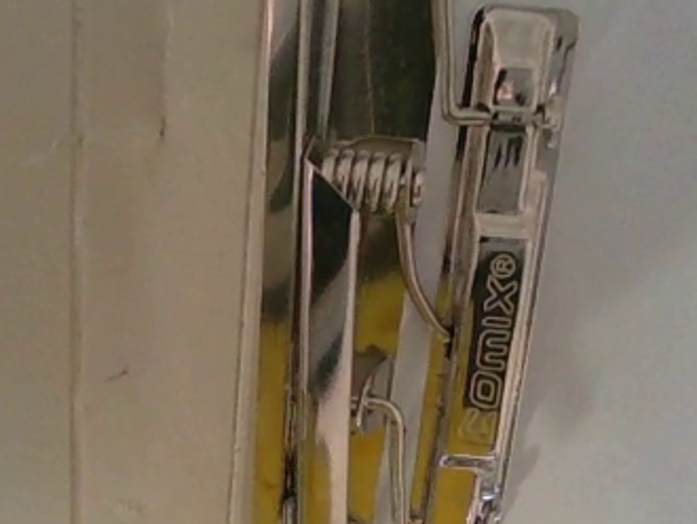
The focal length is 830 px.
The spot at pixel <180, 222> to the spot at pixel <611, 423>, how far in inches? Just the number.
=> 2.2
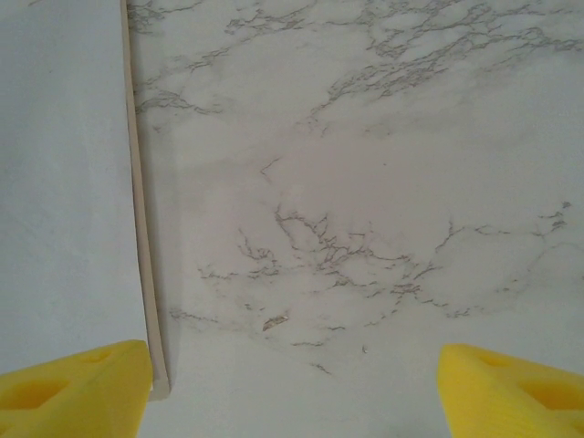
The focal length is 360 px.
The spot at pixel <262, 280> to the spot at pixel <119, 131>, how far in inches? Just the number.
=> 5.6
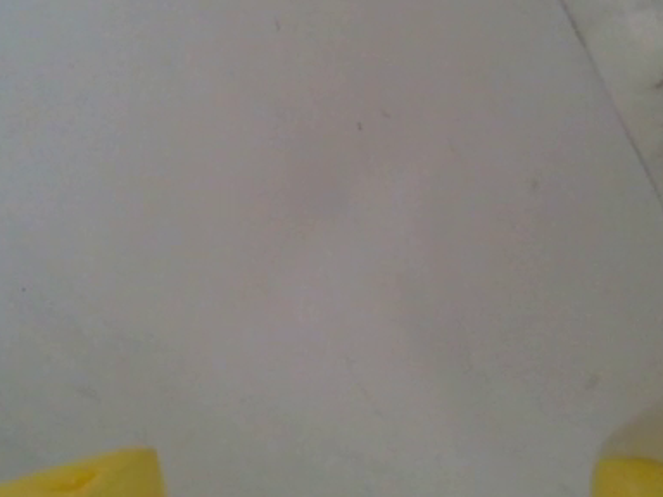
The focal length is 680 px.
The spot at pixel <368, 327> to the spot at pixel <622, 47>, how far in inches? Just the number.
=> 2.2
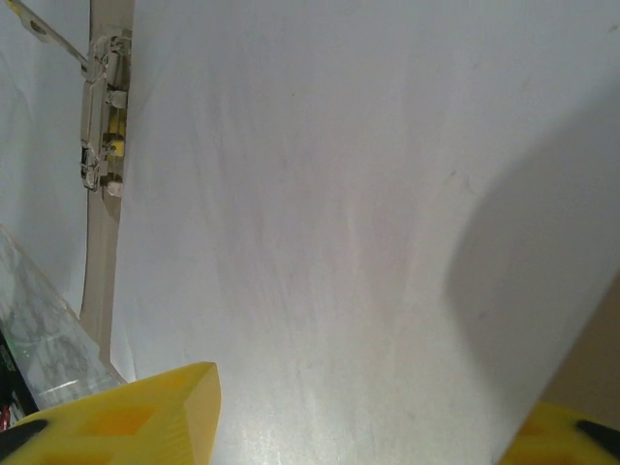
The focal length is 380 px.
The spot at pixel <433, 370> to the spot at pixel <2, 234>, how far in inches? Just the number.
=> 18.0
